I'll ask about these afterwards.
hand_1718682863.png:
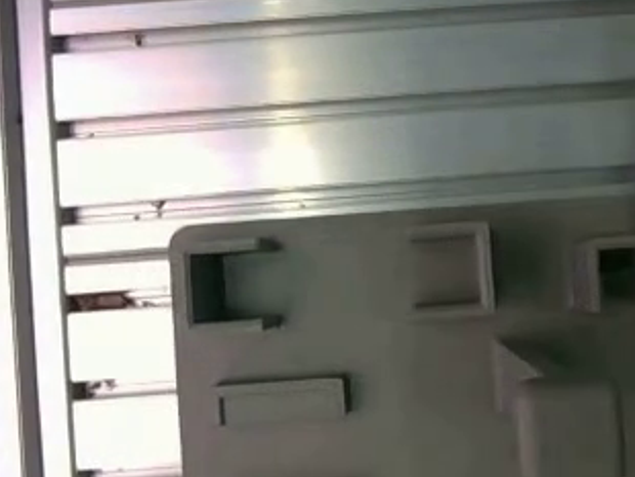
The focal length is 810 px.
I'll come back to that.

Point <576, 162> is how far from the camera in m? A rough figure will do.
0.36
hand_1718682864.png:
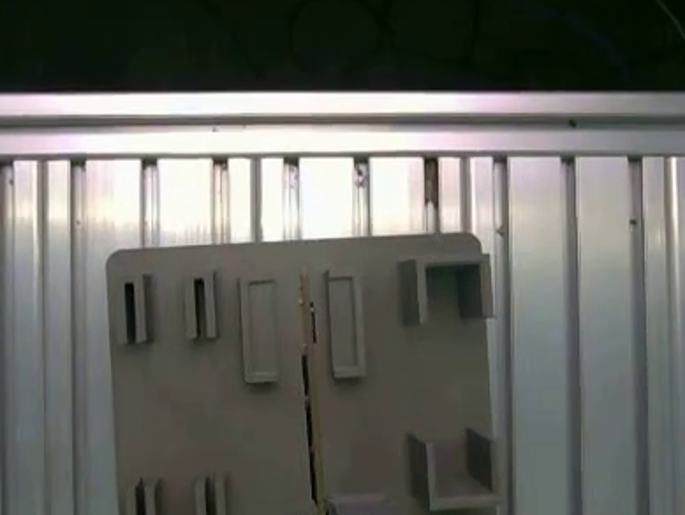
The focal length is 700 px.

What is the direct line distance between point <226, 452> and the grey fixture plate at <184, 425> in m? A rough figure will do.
0.03
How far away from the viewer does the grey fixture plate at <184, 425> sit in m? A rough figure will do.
0.37
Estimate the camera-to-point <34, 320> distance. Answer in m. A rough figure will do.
0.37
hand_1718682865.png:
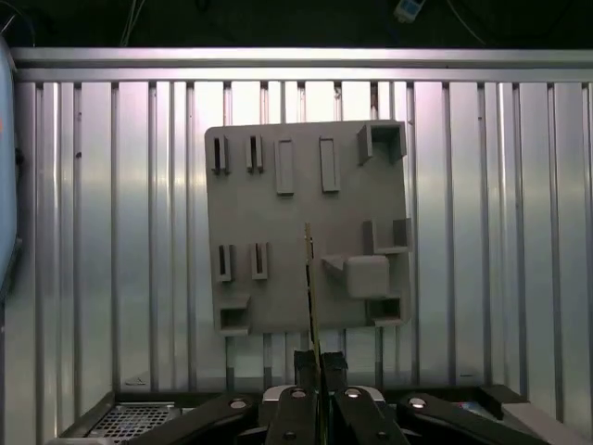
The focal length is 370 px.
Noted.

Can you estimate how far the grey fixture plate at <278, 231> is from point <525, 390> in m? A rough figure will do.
0.32
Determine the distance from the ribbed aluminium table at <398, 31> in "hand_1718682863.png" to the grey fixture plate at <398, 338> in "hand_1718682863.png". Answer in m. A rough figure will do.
0.14
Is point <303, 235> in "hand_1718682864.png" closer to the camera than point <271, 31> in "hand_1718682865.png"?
Yes.
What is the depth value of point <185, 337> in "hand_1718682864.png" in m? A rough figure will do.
0.37
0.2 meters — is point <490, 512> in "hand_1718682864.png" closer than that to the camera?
No.
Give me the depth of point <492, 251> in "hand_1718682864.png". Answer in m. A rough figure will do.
0.40
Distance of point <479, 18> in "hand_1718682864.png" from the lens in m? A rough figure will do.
1.28
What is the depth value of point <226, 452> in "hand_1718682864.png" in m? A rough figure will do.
0.37
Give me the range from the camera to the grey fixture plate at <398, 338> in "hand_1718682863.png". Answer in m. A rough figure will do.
0.36
